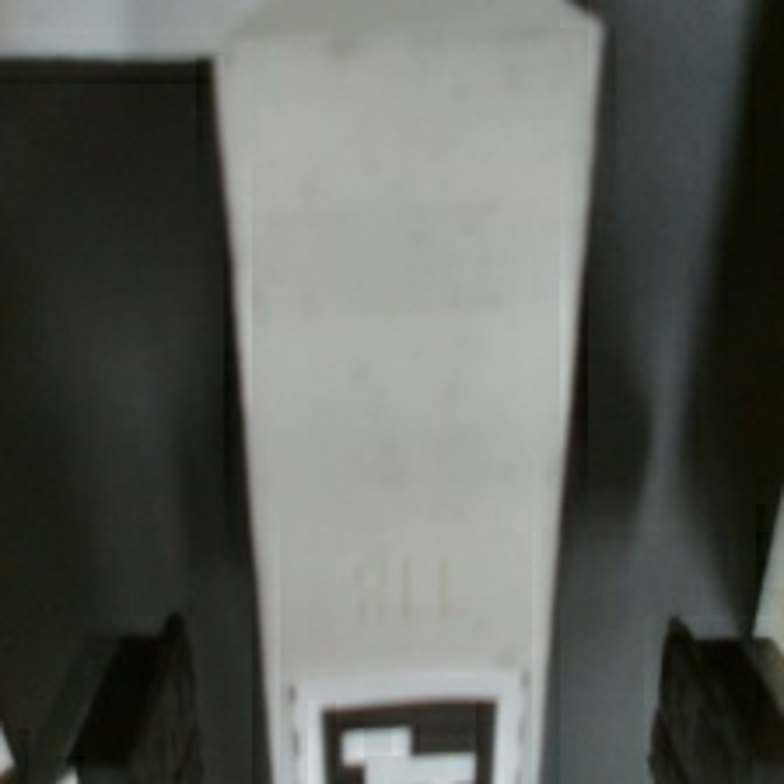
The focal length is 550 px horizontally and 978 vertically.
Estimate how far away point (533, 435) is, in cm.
5.3
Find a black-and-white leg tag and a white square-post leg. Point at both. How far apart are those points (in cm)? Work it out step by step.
Black-and-white leg tag: at (393, 743), depth ~ 6.3 cm
White square-post leg: at (404, 386), depth ~ 5.2 cm
Gap across the image ~ 2.3 cm
Depth gap = 6.3 - 5.2 = 1.1 cm
Straight-line distance = sqrt(gap across the image**2 + depth gap**2) = sqrt(2.3**2 + 1.1**2) = 2.5 cm
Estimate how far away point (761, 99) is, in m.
0.077
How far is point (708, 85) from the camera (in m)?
0.077
